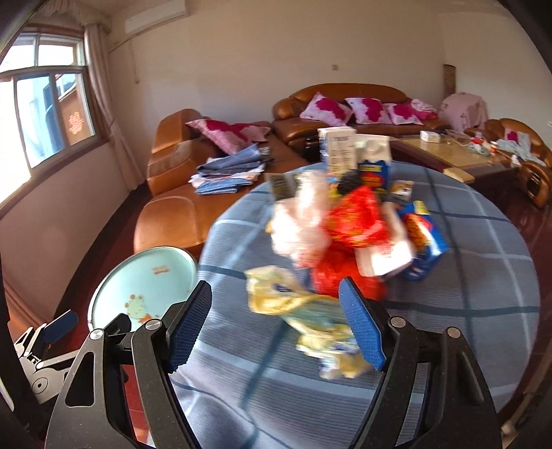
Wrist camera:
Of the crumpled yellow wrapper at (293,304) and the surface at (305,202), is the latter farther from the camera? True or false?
True
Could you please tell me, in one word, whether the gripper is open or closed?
Open
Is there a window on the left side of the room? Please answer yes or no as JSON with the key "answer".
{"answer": "yes"}
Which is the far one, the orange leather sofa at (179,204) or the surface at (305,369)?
orange leather sofa at (179,204)
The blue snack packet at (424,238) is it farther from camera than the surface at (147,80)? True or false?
False
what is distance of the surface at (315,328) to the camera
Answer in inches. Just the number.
6.4
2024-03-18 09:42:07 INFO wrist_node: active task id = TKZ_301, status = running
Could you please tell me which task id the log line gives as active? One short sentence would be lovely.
The active task id is TKZ_301.
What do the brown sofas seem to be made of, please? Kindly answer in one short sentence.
The brown sofas seem to be covered in leather.
